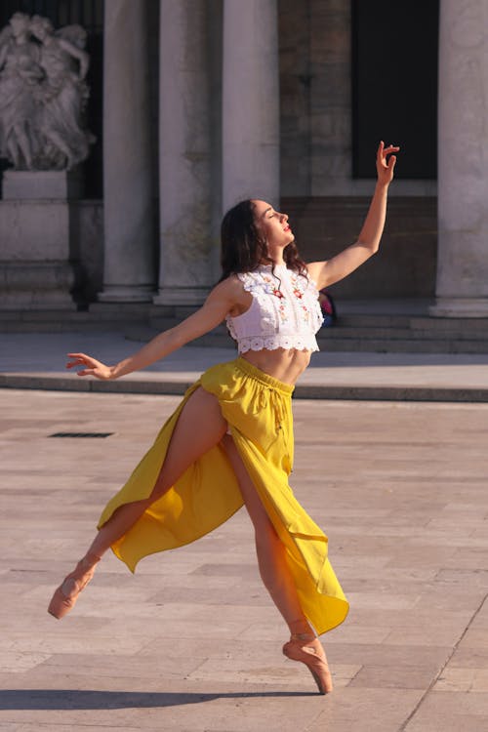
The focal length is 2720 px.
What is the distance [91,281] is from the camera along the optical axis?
5613 cm

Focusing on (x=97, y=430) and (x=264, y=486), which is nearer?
(x=264, y=486)

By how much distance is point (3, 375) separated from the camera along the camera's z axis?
1420 inches

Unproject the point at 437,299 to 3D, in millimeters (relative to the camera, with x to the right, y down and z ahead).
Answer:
(3066, -1058, 43044)

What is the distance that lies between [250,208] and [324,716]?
240 cm

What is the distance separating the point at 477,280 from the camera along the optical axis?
139ft

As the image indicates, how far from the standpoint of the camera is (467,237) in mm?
42284

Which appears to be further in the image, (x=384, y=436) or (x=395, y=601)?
(x=384, y=436)

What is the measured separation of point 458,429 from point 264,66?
19253 millimetres

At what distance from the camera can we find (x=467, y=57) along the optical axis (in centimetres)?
4184

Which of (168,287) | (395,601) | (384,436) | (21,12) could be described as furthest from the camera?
(21,12)

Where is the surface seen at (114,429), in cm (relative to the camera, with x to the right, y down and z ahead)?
(-133, 66, 2802)

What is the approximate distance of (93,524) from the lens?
18593mm

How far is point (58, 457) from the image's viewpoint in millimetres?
24512

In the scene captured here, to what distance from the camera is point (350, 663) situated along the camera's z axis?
40.8ft

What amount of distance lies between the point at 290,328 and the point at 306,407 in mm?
19039

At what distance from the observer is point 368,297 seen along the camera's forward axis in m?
56.7

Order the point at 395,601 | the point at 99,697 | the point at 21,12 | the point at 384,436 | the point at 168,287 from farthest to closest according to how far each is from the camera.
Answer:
1. the point at 21,12
2. the point at 168,287
3. the point at 384,436
4. the point at 395,601
5. the point at 99,697

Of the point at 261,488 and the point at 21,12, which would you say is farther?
the point at 21,12

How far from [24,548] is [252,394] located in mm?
5490

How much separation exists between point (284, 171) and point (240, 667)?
4545 centimetres

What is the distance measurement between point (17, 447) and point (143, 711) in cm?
1451

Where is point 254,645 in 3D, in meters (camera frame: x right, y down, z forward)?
(0.05, 1.33, 12.97)
